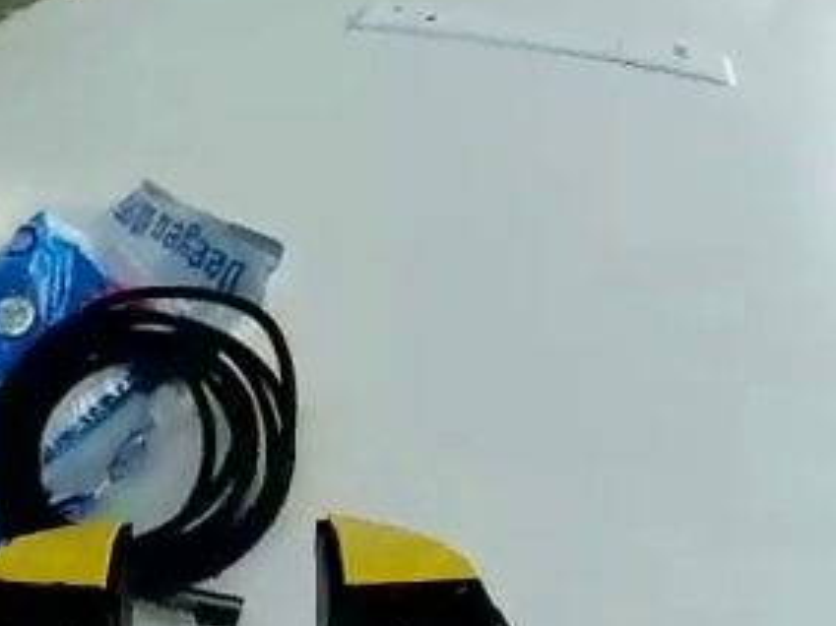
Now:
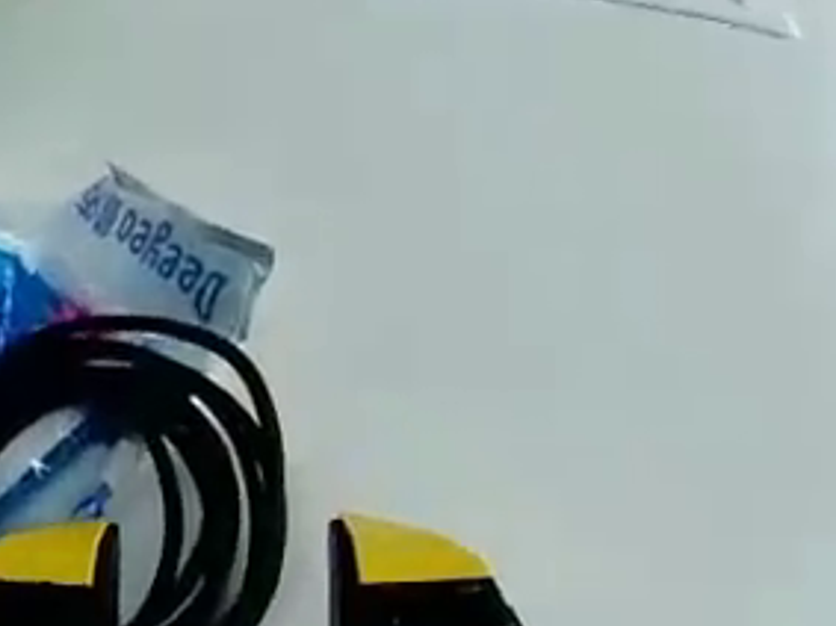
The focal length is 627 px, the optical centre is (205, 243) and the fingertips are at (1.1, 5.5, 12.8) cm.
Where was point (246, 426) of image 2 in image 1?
[267, 379]
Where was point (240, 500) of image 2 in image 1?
[260, 435]
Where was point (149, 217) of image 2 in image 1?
[180, 220]
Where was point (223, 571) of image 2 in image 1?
[247, 476]
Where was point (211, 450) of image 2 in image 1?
[238, 393]
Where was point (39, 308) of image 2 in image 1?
[87, 289]
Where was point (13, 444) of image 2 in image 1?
[72, 391]
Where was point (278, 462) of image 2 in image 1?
[292, 410]
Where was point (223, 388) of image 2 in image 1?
[247, 346]
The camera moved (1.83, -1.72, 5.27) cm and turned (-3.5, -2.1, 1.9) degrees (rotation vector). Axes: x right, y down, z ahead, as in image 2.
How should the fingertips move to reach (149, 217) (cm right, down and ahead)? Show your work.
Match in image 1: (180, 220)
Lens distortion: small
Corrected for the turn = (180, 220) rotated by (3.5, 2.1, -1.9) degrees = (202, 182)
Parallax in x = 202 − 149 = 53 px
Pixels from centre = 202 − 205 = -3 px
Depth = (focal length × move right − pixels from centre × move ahead) ÷ parallax = (627 × 1.83 − (-3) × 5.27) ÷ 53 = (1147.41 − (-15.81)) ÷ 53 = 1163.22 ÷ 53 = 21.9 cm
Right of the camera = (x − centre x) × depth ÷ focal length = (149 − 205) × 21.9 ÷ 627 = -2.0 cm
Down from the camera = (y − centre y) × depth ÷ focal length = (217 − 243) × 21.9 ÷ 627 = -0.9 cm
From the fingertips = (right, down, depth) − fingertips = (-2.0, -0.9, 21.9) − (1.1, 5.5, 12.8) = (-3.1, -6.4, 9.1) cm
Between the fingers? no
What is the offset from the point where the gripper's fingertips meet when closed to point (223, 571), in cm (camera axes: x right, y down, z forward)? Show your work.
Match in image 1: (247, 476)
Lens distortion: too large to triangulate
Depth ≈ 13.3 cm
Right of the camera ≈ 0.4 cm
Down from the camera ≈ 7.7 cm
From the fingertips = (right, down, depth) − fingertips = (0.4, 7.7, 13.3) − (1.1, 5.5, 12.8) = (-0.7, 2.2, 0.5) cm
Between the fingers? no
